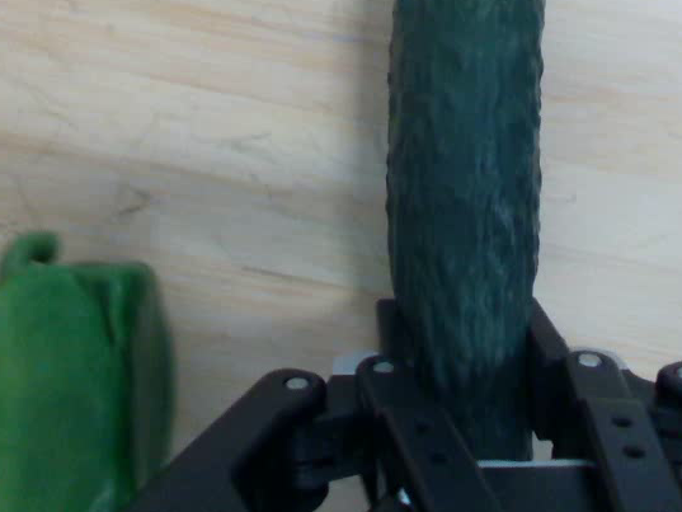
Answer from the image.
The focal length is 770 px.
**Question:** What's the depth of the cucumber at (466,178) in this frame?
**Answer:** The cucumber at (466,178) sits about 0.159 m away.

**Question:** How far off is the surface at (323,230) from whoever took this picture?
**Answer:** 0.204 m or so.

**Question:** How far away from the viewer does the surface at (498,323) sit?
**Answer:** Looks like 0.161 m.

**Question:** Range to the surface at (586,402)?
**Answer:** The camera is 0.127 m from the surface at (586,402).

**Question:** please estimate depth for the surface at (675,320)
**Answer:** Its depth is about 0.204 m.

